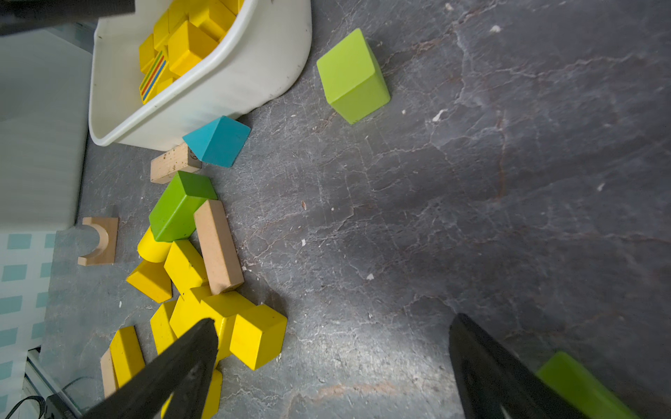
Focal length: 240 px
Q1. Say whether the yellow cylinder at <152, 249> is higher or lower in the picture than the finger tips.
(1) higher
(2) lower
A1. (1) higher

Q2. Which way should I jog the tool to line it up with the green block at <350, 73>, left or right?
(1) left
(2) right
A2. (2) right

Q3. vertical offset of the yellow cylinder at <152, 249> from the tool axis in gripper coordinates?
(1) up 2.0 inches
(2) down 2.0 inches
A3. (2) down 2.0 inches

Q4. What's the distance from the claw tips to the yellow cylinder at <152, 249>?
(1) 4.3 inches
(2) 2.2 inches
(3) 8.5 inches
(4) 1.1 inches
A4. (3) 8.5 inches

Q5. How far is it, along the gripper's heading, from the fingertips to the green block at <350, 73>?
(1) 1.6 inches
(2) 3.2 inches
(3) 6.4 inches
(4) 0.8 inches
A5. (2) 3.2 inches

